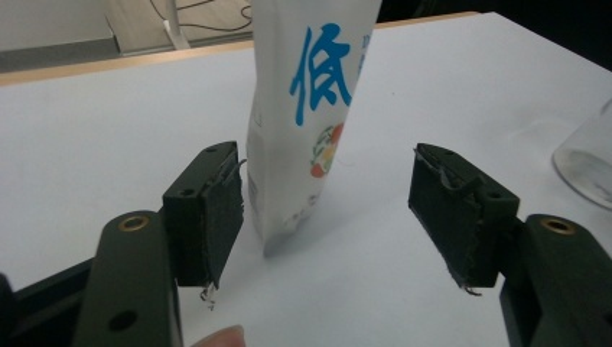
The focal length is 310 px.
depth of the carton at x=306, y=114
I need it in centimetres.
Around 13.4 centimetres.
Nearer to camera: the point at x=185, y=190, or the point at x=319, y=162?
The point at x=185, y=190.
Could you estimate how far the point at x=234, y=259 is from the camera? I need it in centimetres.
Around 18.8 centimetres.
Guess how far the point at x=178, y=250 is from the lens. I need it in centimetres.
Around 7.7 centimetres.
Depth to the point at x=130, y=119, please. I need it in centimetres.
Around 25.5 centimetres.
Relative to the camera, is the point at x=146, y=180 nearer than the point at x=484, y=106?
Yep.
